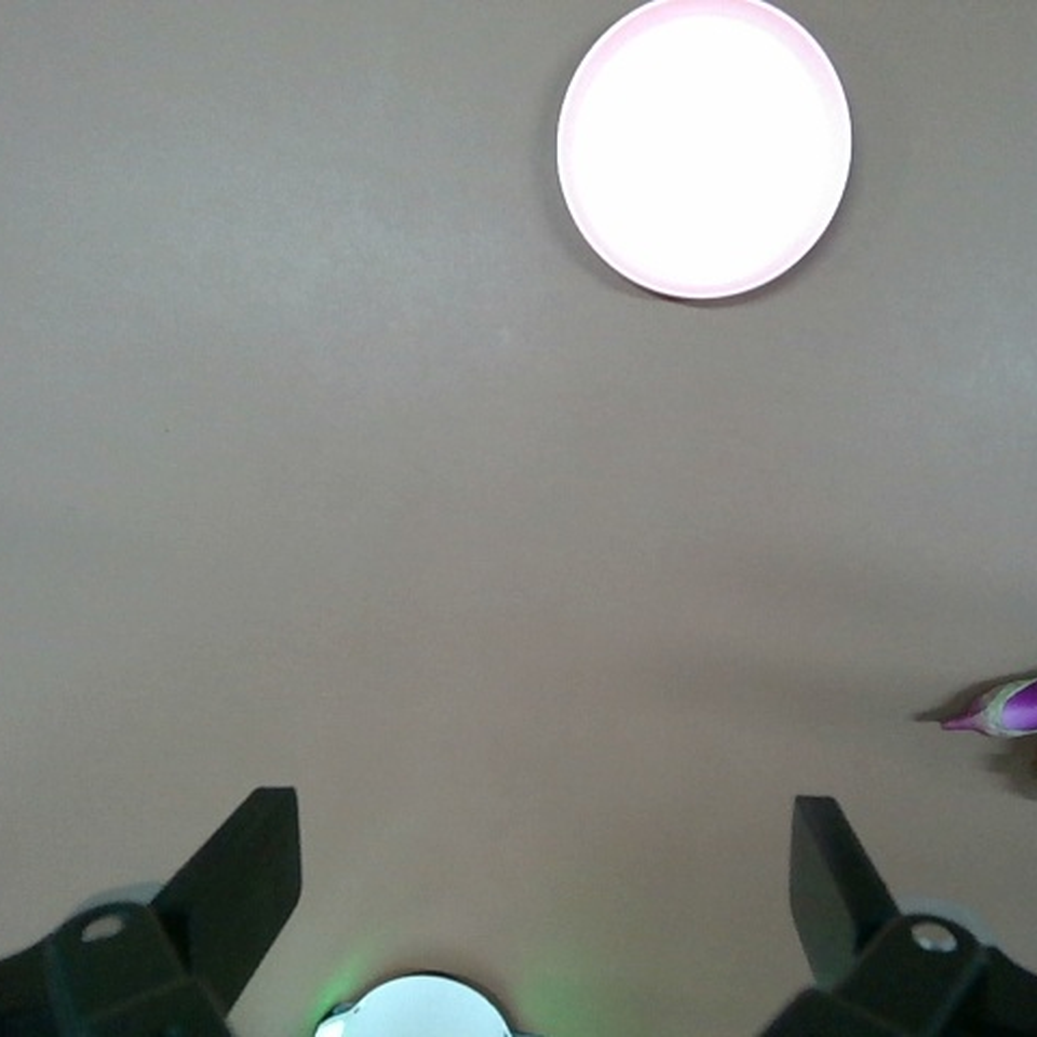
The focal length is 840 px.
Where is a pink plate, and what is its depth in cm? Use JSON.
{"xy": [705, 147], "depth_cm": 58.1}
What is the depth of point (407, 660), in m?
0.649
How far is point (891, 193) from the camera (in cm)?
58.8
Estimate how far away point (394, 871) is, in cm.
67.8
